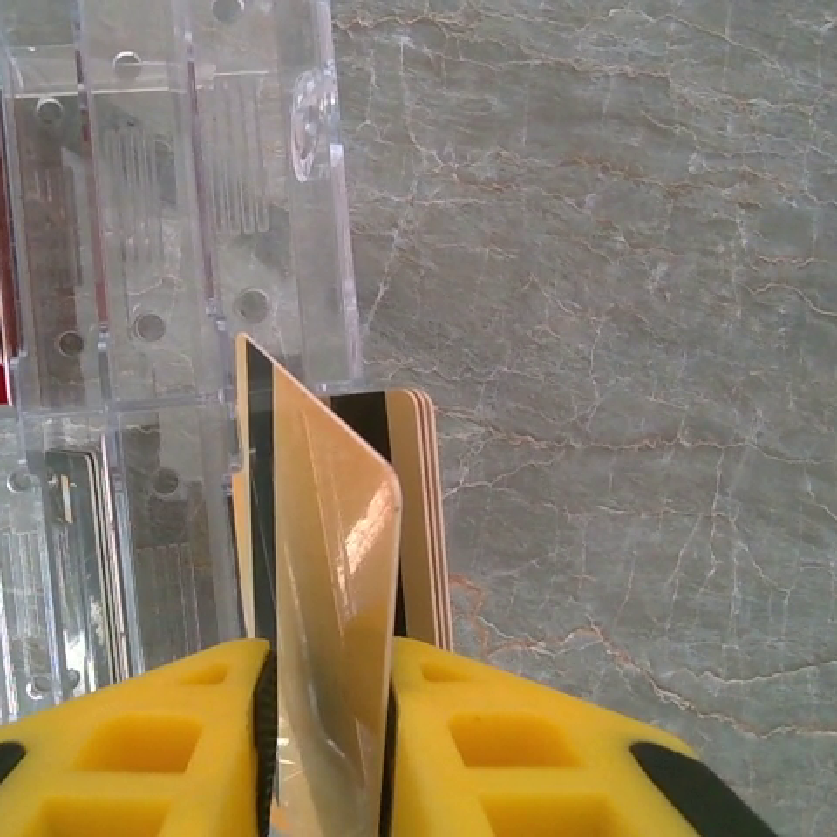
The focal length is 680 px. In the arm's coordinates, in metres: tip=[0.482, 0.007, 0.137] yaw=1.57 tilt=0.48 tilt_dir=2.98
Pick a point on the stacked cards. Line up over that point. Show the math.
Stacked cards: pixel (422, 523)
Spot straight below the gripper: (327, 669)
Error right in the picture ≈ 0.017 m
Error up in the picture ≈ 0.017 m
Picture right, in the arm's axes = (cos(yaw), sin(yaw)) = (cos(1.57), sin(1.57)) = (0.001, 1.000)
Picture up, in the arm's axes = (-sin(yaw), cos(yaw)) = (-1.000, 0.001)
Move = error right · picture right + error up · picture up = 0.017 · (0.001, 1.000) + 0.017 · (-1.000, 0.001) = (-0.017, 0.017) m
Target = tip + move = (0.482, 0.007) + (-0.017, 0.017) = (0.465, 0.024) m
Length of the move = √((-0.017)² + 0.017²) = 0.024 m
Lined up before the move (within 0.02 m)? 0.024 ≥ 0.02, so no
